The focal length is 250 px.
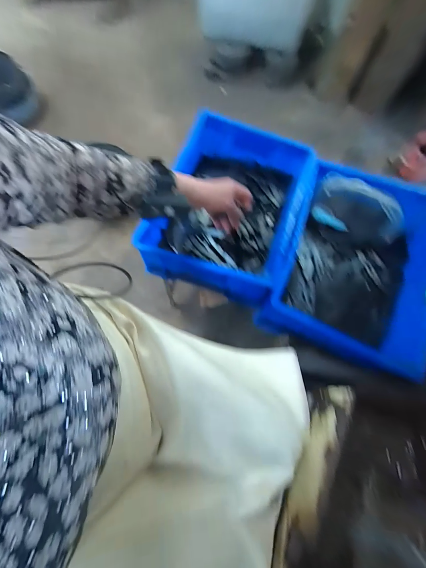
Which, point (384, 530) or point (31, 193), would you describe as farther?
point (384, 530)

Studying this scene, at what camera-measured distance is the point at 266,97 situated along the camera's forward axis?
6.440 feet

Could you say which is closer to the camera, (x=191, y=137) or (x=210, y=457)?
(x=210, y=457)

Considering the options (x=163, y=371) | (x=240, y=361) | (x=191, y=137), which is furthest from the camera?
(x=191, y=137)

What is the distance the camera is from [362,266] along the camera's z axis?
63.9cm

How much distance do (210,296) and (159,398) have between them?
89.6 cm

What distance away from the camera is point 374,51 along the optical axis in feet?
5.854

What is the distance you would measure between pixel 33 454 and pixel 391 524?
0.548 metres

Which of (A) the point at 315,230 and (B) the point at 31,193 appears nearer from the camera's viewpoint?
(B) the point at 31,193

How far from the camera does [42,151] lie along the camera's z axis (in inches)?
9.44

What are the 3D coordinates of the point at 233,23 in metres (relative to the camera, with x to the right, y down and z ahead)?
(0.104, -1.599, 1.776)

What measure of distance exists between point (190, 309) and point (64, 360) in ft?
3.646

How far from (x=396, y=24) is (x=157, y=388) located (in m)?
2.272

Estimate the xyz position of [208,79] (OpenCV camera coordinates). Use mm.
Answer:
(-54, -1436, 1978)

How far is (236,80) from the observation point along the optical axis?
1.948m

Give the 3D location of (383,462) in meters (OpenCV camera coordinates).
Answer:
(0.373, 0.404, 0.560)

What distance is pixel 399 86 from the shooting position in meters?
2.027

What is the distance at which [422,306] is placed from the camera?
21.82 inches

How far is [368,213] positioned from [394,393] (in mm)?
475

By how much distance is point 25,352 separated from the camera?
0.143 m

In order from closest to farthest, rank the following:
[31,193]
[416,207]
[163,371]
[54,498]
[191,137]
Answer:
[54,498]
[31,193]
[163,371]
[416,207]
[191,137]

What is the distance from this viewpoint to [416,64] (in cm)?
189.7

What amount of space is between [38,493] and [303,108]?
232.0 centimetres
